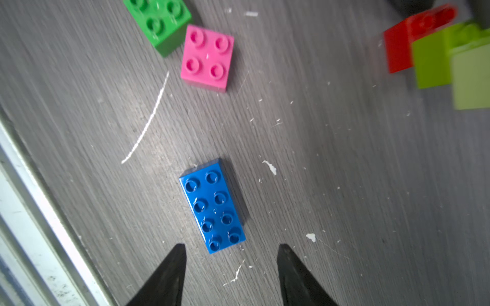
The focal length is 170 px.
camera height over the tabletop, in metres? roughly 0.142 m
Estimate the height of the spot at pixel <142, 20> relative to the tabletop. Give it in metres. roughly 0.019 m
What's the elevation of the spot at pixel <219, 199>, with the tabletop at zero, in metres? roughly 0.019 m
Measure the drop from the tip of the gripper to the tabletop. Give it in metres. roughly 0.056 m
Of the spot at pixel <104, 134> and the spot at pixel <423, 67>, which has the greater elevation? the spot at pixel <423, 67>
